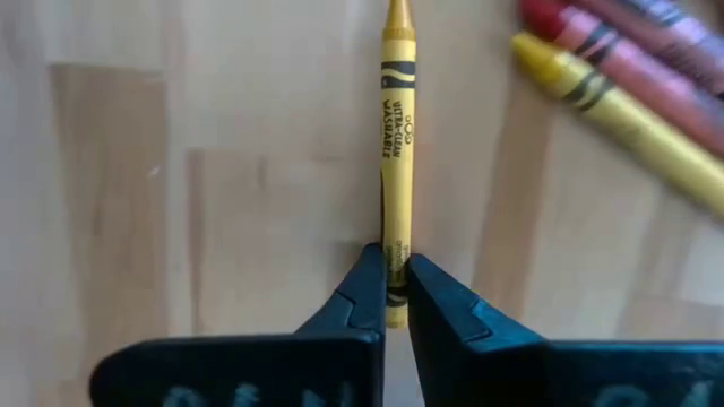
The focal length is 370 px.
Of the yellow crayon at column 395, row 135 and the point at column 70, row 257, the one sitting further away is the point at column 70, row 257.
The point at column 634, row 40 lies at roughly 7.9 cm from the camera.
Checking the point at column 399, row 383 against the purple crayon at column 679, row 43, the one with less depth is the purple crayon at column 679, row 43.
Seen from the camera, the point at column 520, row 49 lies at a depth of 8.4 cm.
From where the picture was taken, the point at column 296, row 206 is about 10.5 cm away.
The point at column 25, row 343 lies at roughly 13.9 cm from the camera.
